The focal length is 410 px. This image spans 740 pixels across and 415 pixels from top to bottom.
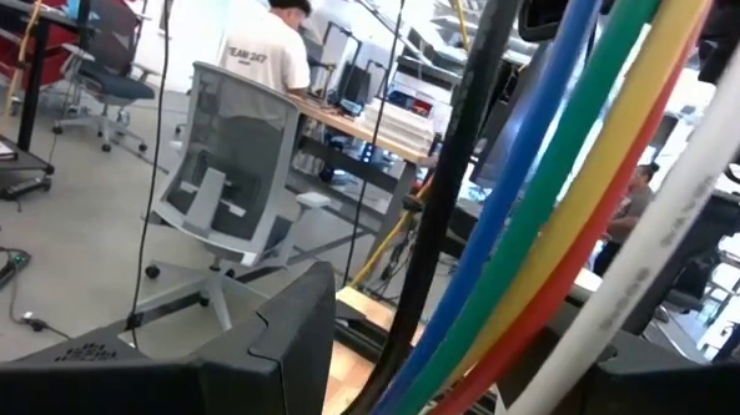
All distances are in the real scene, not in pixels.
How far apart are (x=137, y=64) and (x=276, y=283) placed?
8.736ft

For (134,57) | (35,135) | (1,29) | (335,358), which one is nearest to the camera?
(335,358)

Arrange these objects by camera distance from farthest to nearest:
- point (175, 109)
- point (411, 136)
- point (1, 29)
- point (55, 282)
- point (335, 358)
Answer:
point (175, 109)
point (1, 29)
point (411, 136)
point (55, 282)
point (335, 358)

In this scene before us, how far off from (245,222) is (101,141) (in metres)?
2.579

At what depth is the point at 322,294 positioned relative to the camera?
8.3 cm

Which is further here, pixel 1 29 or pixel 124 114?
pixel 124 114

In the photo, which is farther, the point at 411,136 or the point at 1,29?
the point at 1,29

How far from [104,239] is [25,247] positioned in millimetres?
332

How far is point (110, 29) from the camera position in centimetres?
325.8

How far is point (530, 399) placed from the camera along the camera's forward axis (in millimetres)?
66

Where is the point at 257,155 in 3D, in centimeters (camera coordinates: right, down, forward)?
(-41.6, -19.4, 149.9)

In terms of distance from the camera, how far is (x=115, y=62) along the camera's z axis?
3376 millimetres

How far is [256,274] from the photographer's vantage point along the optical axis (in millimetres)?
2233

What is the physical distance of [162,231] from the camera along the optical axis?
92.88 inches

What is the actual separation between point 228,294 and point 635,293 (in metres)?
2.041

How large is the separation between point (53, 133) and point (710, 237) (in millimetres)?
3895

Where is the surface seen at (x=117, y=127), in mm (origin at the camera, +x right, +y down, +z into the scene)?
(-2180, -690, 3479)

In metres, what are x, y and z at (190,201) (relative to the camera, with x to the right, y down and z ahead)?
(-0.694, -0.024, 1.557)

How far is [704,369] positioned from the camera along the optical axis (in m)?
0.041

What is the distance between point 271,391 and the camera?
0.174 feet

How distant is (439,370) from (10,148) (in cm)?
307.7

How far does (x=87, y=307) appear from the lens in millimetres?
1634

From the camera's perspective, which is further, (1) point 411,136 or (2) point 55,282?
(1) point 411,136
